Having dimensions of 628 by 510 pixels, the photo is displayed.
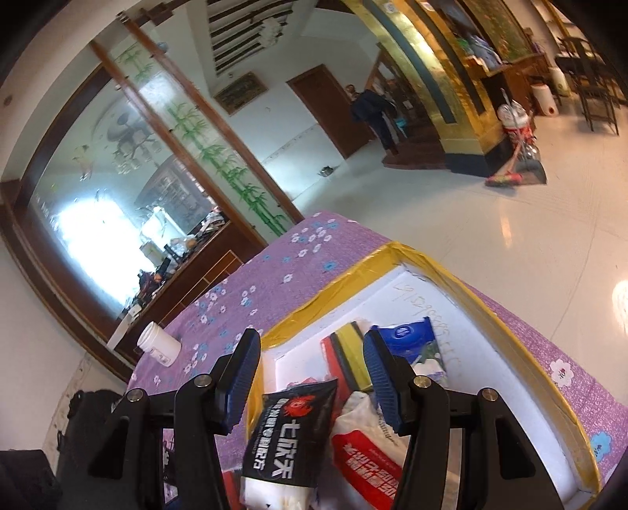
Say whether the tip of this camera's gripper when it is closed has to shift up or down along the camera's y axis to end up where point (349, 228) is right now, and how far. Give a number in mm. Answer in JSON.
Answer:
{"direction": "up", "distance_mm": 125}

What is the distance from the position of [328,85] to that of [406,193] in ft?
11.432

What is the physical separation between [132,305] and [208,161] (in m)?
0.954

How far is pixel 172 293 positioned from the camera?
3.786 feet

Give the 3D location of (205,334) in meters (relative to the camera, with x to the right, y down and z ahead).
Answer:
(-0.261, 0.158, 0.549)

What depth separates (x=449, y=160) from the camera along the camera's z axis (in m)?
1.707

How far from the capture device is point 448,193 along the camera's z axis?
5.386ft

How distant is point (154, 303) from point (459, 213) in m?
2.026

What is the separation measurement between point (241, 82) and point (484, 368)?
16.456 ft

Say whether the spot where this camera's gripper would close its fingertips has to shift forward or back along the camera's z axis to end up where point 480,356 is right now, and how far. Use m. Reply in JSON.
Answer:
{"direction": "forward", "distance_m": 0.020}

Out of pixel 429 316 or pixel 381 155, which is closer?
pixel 429 316

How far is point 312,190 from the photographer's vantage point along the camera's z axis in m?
4.112

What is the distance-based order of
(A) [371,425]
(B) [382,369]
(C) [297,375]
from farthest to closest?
(C) [297,375], (A) [371,425], (B) [382,369]

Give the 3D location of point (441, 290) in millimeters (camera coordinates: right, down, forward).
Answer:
(135, 19, 220)

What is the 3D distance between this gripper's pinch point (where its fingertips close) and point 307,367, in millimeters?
167

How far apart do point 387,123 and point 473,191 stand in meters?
1.815

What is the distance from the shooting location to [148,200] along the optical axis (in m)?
1.128

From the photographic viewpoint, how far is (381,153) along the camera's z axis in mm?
3365

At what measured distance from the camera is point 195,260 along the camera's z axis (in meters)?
1.145

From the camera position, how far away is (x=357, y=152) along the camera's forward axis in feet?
14.172

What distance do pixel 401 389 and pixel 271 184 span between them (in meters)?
1.305

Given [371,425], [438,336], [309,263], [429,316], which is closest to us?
[371,425]

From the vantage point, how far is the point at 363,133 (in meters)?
4.292

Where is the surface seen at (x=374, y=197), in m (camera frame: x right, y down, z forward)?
(0.690, -0.789, 2.426)

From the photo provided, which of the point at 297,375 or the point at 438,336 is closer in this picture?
the point at 438,336

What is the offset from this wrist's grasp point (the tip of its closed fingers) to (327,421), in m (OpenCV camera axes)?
(0.012, 0.074, 0.023)

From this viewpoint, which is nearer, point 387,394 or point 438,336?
point 387,394
